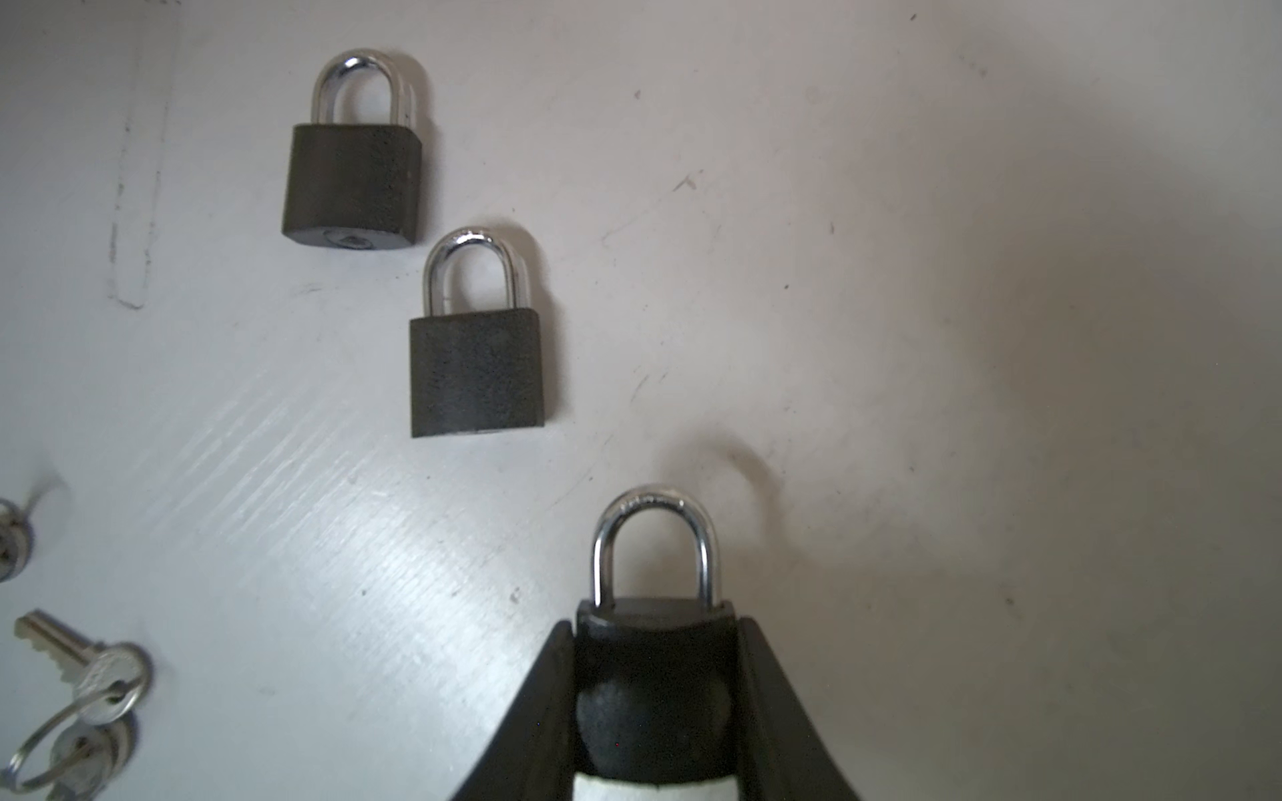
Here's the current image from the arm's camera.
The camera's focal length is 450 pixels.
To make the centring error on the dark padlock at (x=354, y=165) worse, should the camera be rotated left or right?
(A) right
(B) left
A
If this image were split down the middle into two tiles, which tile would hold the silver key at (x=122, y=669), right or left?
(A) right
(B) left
B
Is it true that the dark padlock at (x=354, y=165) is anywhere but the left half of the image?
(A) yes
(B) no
B
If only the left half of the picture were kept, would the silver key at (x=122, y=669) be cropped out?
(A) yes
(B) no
B
